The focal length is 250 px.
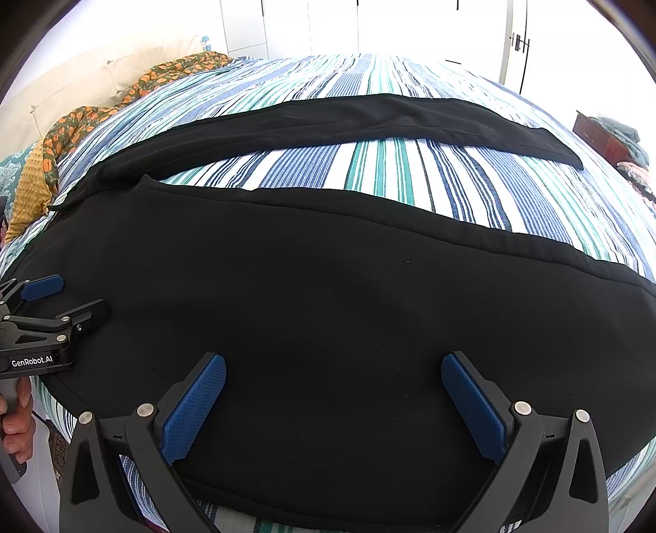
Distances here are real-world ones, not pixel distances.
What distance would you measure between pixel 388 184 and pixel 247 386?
15.7cm

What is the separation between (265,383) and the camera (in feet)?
0.323

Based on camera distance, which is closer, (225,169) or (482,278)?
(482,278)

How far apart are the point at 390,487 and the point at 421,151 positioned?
0.817 ft

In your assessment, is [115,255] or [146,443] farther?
[115,255]

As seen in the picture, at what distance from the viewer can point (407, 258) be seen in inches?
5.12

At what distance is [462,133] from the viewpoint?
239 mm

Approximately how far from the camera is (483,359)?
0.316 ft

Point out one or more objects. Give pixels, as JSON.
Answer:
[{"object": "floral orange-green cloth", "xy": [122, 97]}, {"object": "yellow pillow", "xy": [28, 192]}]

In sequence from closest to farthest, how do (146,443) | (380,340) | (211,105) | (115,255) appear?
(146,443)
(380,340)
(115,255)
(211,105)

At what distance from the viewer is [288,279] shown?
12.9cm

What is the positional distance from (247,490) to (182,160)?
0.973 feet

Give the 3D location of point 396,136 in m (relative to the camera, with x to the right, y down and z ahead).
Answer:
(0.070, -0.138, 0.234)

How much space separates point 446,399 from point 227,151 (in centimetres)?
28.0

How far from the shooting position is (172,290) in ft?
0.427

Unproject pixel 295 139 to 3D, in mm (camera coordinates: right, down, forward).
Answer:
(-34, -133, 240)

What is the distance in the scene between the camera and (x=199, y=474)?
72mm

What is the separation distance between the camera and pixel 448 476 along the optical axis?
0.220 feet
